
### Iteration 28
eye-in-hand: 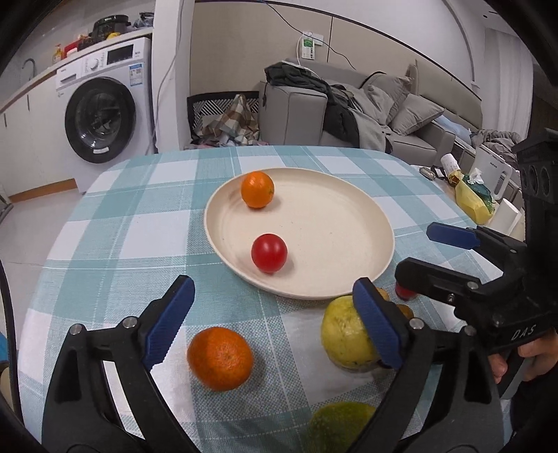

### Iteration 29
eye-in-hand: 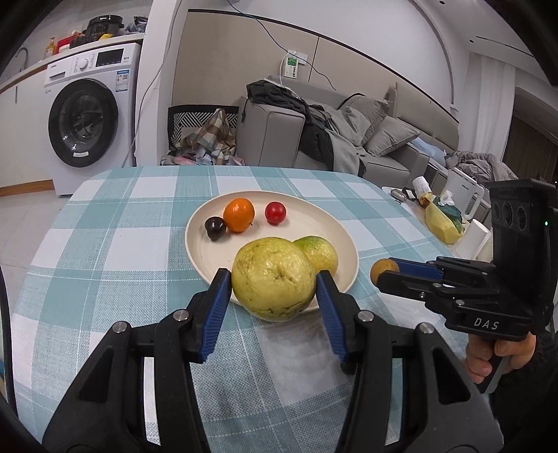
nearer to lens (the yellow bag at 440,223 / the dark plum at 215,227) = the dark plum
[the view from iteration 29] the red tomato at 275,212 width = 2.9cm
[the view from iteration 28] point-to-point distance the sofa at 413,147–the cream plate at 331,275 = 132.6cm
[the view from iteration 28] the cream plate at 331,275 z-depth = 18.5cm
